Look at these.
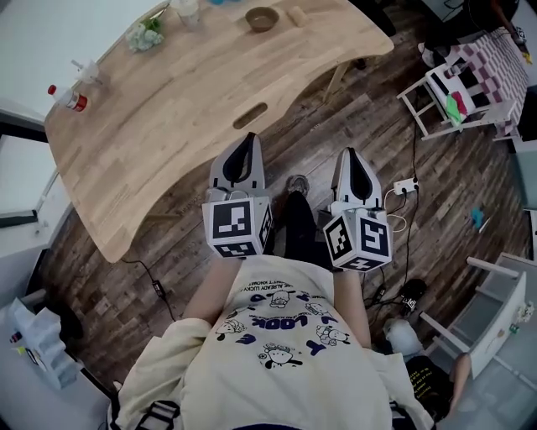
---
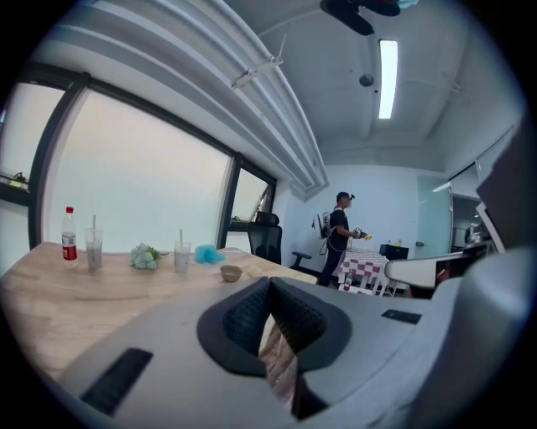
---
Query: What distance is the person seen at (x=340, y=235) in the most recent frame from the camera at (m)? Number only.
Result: 1.59
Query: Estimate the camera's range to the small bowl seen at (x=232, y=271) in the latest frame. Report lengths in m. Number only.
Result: 0.57
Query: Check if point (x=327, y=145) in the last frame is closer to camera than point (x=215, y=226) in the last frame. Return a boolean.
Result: False
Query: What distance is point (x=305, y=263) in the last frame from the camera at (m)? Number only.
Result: 2.57
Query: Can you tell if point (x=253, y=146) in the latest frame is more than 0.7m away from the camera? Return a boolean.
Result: True
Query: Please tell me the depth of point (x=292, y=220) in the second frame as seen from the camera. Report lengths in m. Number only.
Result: 2.34
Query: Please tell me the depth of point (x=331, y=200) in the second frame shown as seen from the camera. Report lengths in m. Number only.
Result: 2.50
